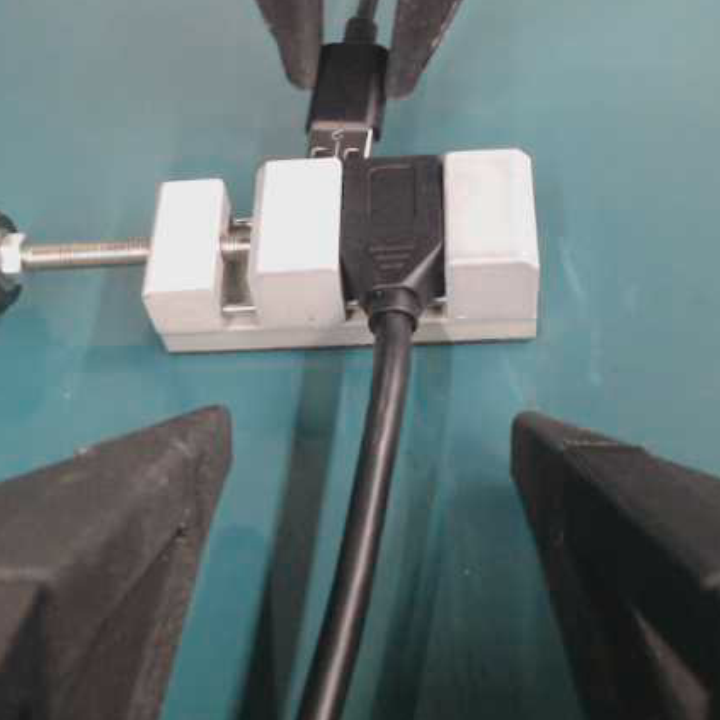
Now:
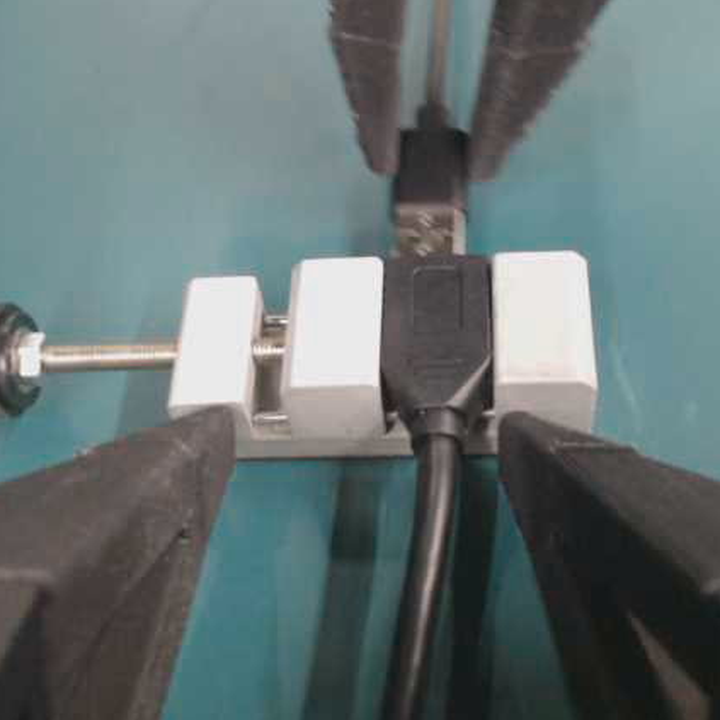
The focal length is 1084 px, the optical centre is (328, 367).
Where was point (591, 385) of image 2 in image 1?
[534, 266]
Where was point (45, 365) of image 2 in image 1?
[25, 263]
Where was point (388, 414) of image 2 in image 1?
[348, 303]
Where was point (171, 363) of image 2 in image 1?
[144, 260]
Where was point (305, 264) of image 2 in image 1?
[269, 167]
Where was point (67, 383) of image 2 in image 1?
[47, 280]
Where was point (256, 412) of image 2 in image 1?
[225, 304]
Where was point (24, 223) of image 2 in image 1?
[2, 141]
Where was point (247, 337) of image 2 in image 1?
[215, 234]
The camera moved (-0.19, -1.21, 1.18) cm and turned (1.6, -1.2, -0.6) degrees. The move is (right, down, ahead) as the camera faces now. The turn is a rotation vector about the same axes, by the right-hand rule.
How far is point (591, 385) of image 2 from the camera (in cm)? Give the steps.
Match in image 1: (534, 266)
Lens distortion: small
Without the rotation = (534, 266) rotated by (-1.6, 1.2, 0.6) degrees = (558, 298)
Disparity in y = 298 - 385 = -87 px
Pixels from centre = 298 - 367 = -69 px
Depth = (focal length · move down - pixels from centre · move ahead) / disparity = (1084 · (-1.21) - (-69) · 1.18) / (-87) = (-1311.64 - (-81.42)) / (-87) = -1230.22 / (-87) = 14.1 cm
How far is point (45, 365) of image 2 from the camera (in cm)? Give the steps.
Match in image 1: (25, 263)
Lens distortion: small
Without the rotation = (25, 263) rotated by (-1.6, 1.2, 0.6) degrees = (51, 291)
Disparity in y = 291 - 365 = -74 px
Pixels from centre = 291 - 367 = -76 px
Depth = (focal length · move down - pixels from centre · move ahead) / disparity = (1084 · (-1.21) - (-76) · 1.18) / (-74) = (-1311.64 - (-89.68)) / (-74) = -1221.96 / (-74) = 16.5 cm
